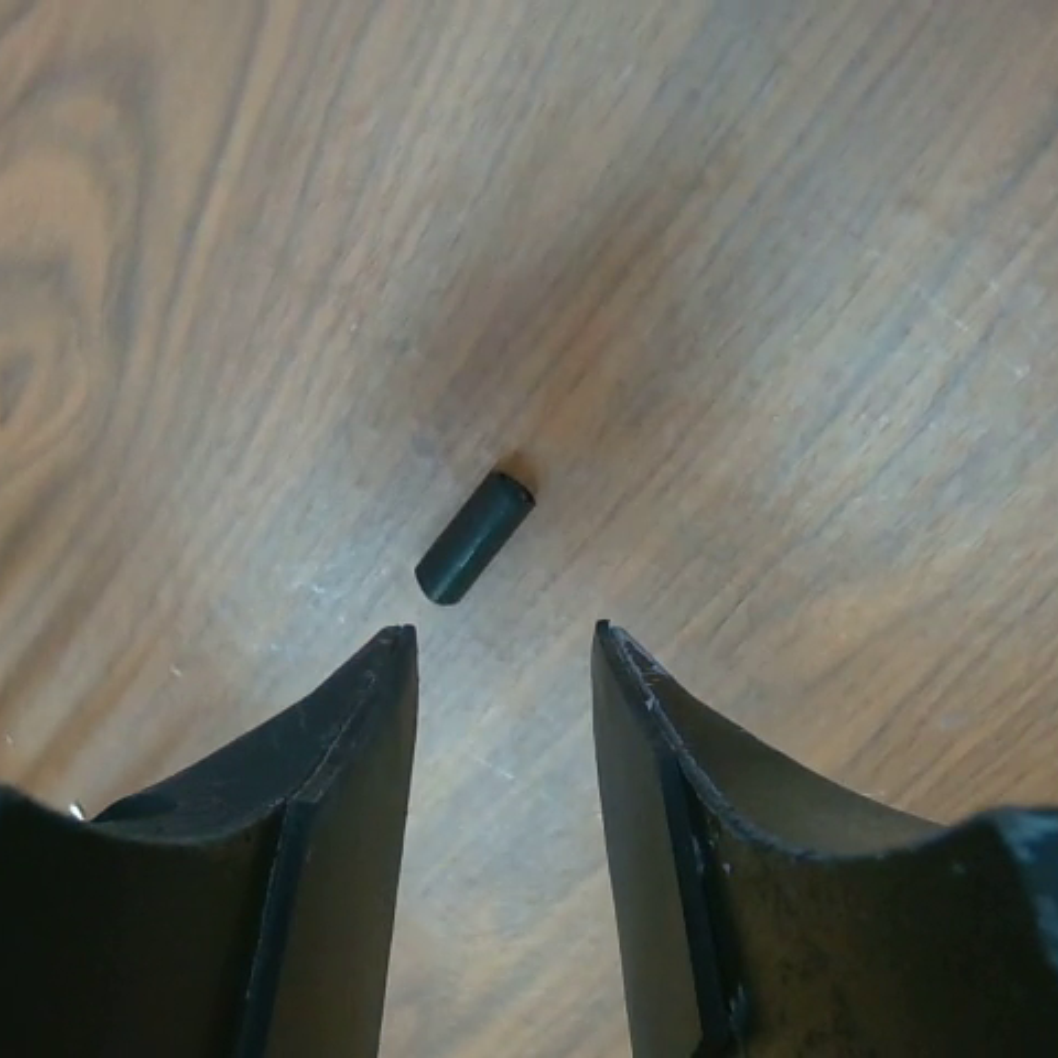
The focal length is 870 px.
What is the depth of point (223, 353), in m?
0.186
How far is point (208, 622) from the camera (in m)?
0.209
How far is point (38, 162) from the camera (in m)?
0.176
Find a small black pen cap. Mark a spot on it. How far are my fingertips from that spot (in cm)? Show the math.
Where the fingertips would meet: pixel (500, 647), depth ≈ 14.9 cm
Small black pen cap: pixel (474, 536), depth ≈ 18.6 cm
Ahead = object depth - fingertip depth = 18.6 - 14.9 = 3.7 cm
Right of the fingertips ≈ -0.6 cm
Down from the fingertips ≈ -1.9 cm
Distance = sqrt(ahead^2 + right^2 + down^2) = sqrt(3.7^2 + (-0.6)^2 + (-1.9)^2) = 4.2 cm
